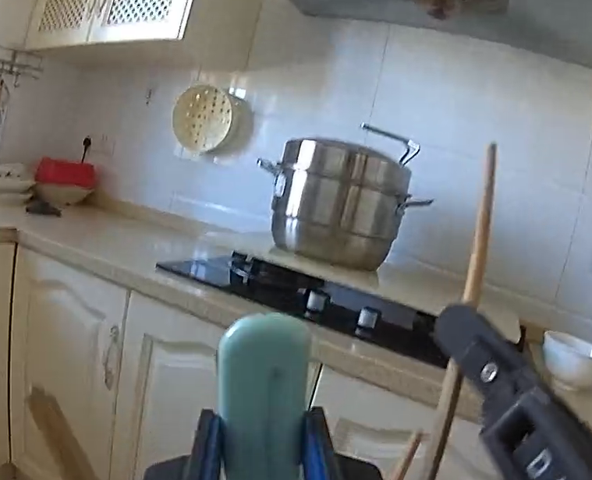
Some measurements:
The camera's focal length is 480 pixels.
1. Please tell me the depth of the spot at pixel <368, 284> as seen from the camera. [mm]
859 millimeters
2. Does the spot at pixel <367, 452> or the spot at pixel <103, 420> sit farther from the camera?
the spot at pixel <103, 420>
3. Of the two, the spot at pixel <441, 153> and the spot at pixel <164, 300>, which is closest to the camera?
the spot at pixel <164, 300>
4. depth of the spot at pixel <28, 421>
[mm]
1061 millimeters
